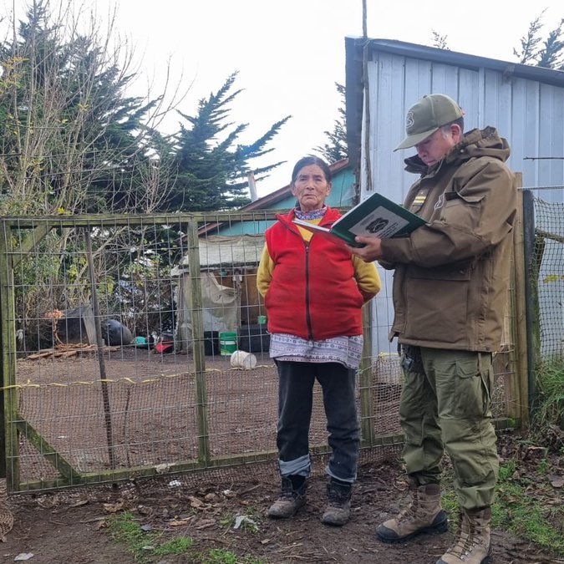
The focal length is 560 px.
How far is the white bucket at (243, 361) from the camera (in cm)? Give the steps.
Edge pixels: (229, 360), (256, 360)
Physical size: about 31.3 cm
Size in pixels = 256 - 229 = 27 px
Depth = focal length * physical size / size in pixels = 560 * 31.3 / 27 = 649.2 cm
